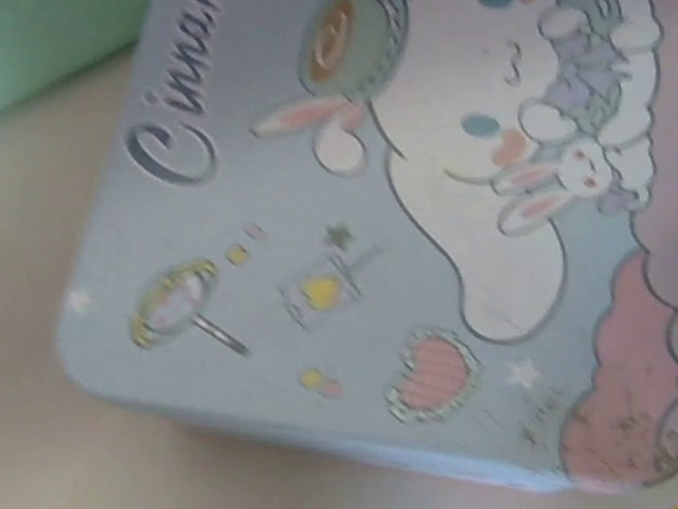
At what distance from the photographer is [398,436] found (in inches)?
5.11

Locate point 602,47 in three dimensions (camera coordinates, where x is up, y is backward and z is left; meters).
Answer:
(0.046, -0.158, -0.058)

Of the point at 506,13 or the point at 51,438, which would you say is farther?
the point at 51,438

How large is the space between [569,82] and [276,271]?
7.7 centimetres

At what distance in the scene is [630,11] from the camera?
16.1cm

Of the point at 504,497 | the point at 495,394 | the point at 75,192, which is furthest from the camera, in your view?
the point at 75,192

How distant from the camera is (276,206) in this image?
147mm

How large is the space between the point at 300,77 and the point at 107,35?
11.6 cm

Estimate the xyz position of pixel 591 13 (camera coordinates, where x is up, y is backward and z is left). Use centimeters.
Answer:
(5.5, -16.1, -5.7)

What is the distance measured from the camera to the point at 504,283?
0.458 feet

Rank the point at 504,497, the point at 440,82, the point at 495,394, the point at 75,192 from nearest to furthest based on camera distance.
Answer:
1. the point at 495,394
2. the point at 440,82
3. the point at 504,497
4. the point at 75,192

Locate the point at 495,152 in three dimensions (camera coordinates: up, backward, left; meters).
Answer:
(0.022, -0.150, -0.033)

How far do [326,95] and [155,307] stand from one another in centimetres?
6.1

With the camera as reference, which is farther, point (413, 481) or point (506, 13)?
point (413, 481)

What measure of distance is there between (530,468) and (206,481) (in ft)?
0.352

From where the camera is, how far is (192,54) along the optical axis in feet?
0.531

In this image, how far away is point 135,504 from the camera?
0.646 feet

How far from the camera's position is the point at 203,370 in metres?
0.135

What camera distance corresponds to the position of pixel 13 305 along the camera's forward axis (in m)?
0.222

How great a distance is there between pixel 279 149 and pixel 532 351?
2.69 inches

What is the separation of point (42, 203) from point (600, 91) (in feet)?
0.595

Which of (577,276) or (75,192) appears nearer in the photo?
(577,276)

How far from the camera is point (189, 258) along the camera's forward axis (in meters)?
0.144
